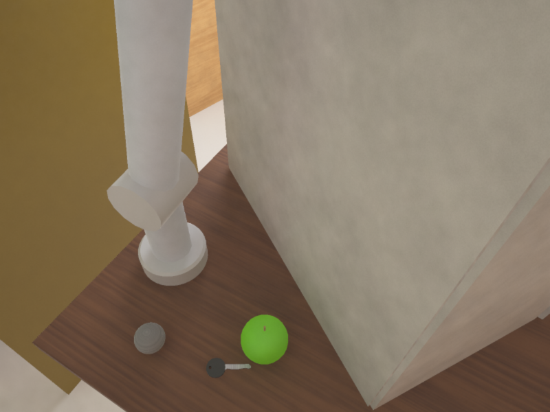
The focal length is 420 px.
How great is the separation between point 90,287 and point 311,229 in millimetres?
351

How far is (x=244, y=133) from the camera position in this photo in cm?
62.2

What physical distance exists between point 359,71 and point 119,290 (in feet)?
1.580

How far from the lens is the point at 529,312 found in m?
0.526

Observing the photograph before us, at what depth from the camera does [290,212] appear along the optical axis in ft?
1.805

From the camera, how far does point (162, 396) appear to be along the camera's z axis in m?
0.526

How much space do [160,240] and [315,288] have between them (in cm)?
21.9

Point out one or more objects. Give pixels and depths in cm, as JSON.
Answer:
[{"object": "ball", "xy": [149, 338], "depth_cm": 53.4}, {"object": "key", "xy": [221, 367], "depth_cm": 54.7}]

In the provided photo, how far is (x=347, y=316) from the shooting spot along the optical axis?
0.488 m

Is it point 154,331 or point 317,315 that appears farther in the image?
point 317,315

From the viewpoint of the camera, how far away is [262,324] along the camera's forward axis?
53.1cm

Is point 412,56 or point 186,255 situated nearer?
point 412,56

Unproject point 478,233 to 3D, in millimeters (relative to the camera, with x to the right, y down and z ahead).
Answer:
(122, 16, 251)

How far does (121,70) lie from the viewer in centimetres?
36.4

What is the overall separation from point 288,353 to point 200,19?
1614mm

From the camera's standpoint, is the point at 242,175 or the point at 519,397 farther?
the point at 242,175

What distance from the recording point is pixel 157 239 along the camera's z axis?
0.566 metres

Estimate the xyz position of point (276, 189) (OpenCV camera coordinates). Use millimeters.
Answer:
(1, -23, 573)
